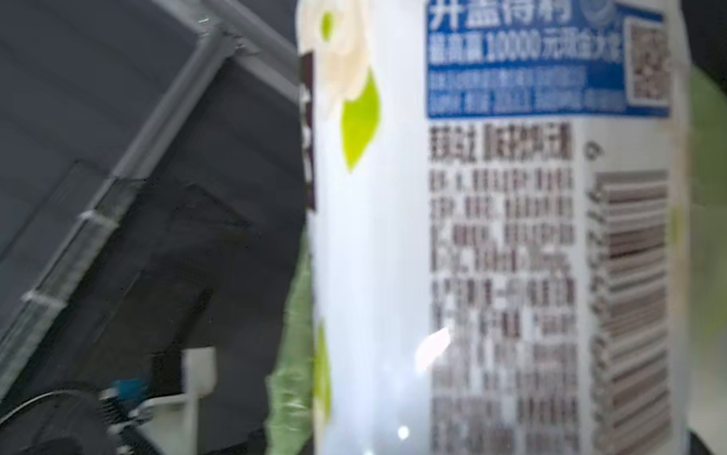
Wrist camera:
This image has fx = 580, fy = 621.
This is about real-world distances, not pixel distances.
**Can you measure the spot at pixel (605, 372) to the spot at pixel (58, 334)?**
~75.8 centimetres

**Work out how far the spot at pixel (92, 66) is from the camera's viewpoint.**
~76.2 centimetres

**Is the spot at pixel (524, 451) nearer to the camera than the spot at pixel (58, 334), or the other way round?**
the spot at pixel (524, 451)

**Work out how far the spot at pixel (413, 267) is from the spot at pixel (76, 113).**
~76.9 centimetres

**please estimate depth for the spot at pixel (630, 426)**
~6.8 centimetres

